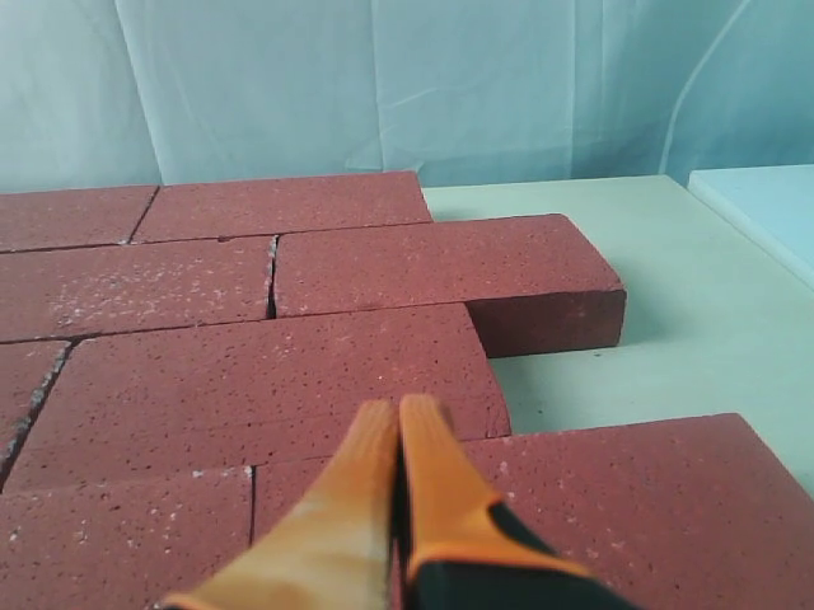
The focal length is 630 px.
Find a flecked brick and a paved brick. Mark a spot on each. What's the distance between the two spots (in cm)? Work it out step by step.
Flecked brick: at (89, 216), depth ≈ 52.2 cm
Paved brick: at (270, 390), depth ≈ 33.6 cm
Difference in the image plane ≈ 21.9 cm
Depth difference = 52.2 − 33.6 = 18.6 cm
Straight-line distance = √(difference in the image plane² + depth difference²) = √(21.9² + 18.6²) = 28.7 cm
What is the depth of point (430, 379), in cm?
34.2
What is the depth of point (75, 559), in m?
0.249
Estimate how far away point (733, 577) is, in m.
0.235
